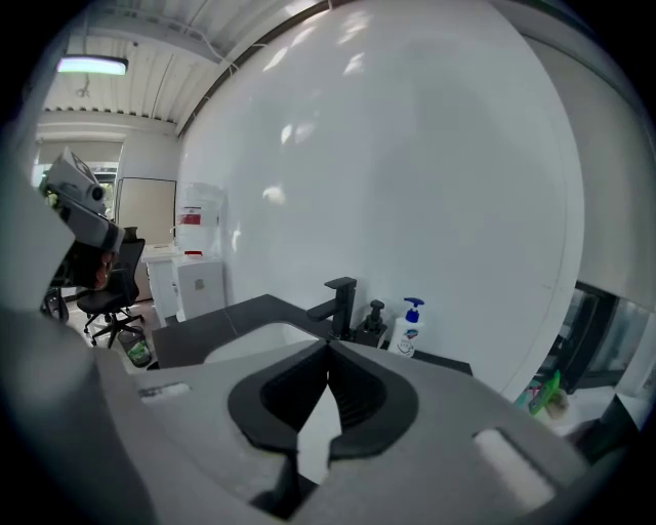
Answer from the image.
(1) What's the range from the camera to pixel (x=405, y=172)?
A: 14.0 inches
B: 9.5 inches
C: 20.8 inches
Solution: A
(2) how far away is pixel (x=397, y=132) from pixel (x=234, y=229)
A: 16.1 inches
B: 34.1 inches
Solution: B
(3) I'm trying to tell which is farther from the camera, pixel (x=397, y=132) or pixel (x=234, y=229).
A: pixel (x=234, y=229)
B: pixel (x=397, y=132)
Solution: A
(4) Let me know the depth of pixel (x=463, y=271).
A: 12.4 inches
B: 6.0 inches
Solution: A
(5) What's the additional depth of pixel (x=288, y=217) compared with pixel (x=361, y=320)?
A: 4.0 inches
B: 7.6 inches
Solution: A
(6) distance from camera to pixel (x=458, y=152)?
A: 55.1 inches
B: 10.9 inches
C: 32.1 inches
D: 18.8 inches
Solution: B
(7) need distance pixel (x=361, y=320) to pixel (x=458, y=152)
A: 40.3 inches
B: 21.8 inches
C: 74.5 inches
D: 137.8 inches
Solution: B
